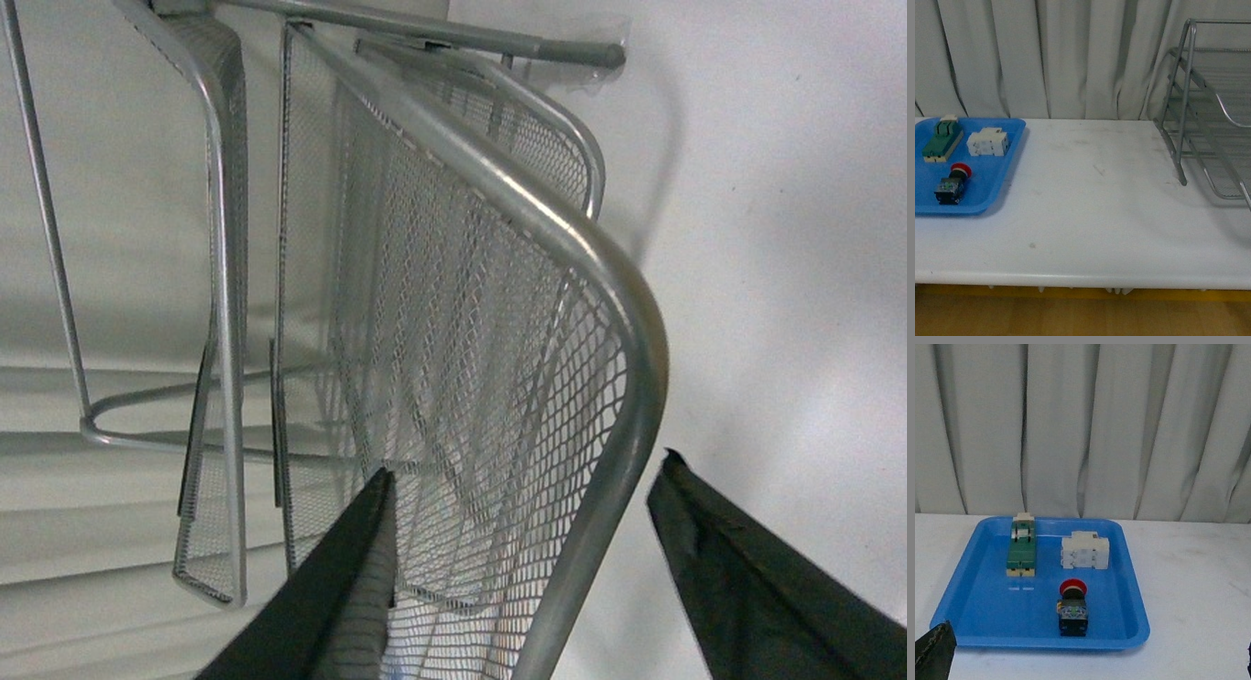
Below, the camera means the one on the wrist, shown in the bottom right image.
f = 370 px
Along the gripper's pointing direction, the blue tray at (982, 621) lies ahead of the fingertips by 294 millimetres.
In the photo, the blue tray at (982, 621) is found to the left of the gripper.
